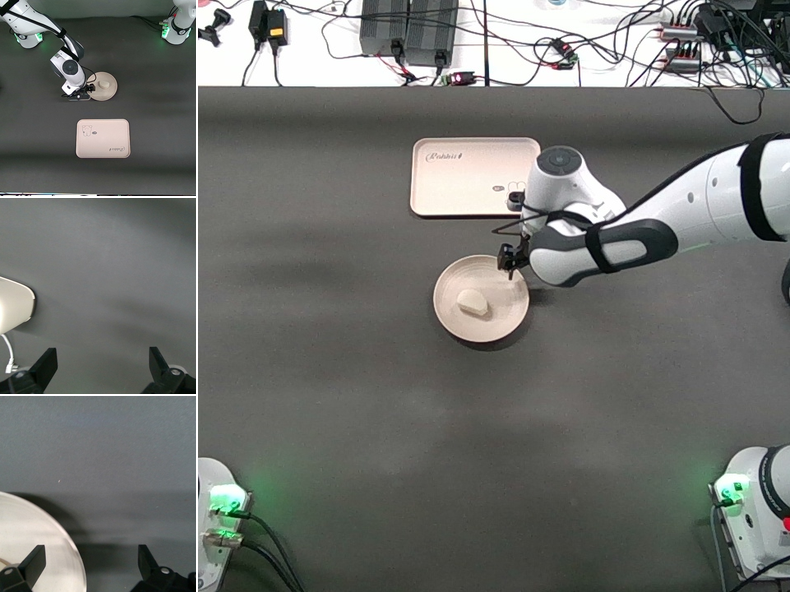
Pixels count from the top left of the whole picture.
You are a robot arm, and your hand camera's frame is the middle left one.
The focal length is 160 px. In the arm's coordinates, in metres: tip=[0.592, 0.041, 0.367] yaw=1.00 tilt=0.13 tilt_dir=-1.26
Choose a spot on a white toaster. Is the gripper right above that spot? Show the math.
White toaster: pixel (4, 304)
Going straight down, the gripper lands at: (119, 295)
Gap right in the picture ~ -0.292 m
Gap up in the picture ~ 0.005 m, ignoring height (the point only appears below the landing spot because of the viewpoint)
Picture right, in the arm's axes = (cos(yaw), sin(yaw)) = (cos(1.00), sin(1.00)) = (0.540, 0.841)
Picture up, in the arm's axes = (-sin(yaw), cos(yaw)) = (-0.841, 0.540)
Move = gap right * picture right + gap up * picture up = -0.292 * (0.540, 0.841) + 0.005 * (-0.841, 0.540) = (-0.162, -0.243) m
New position = tip + move = (0.592, 0.041) + (-0.162, -0.243) = (0.430, -0.202) m
Distance to move = sqrt((-0.162)**2 + (-0.243)**2) = 0.292 m
Lined up (within 0.02 m)? 0.292 >= 0.02, so no
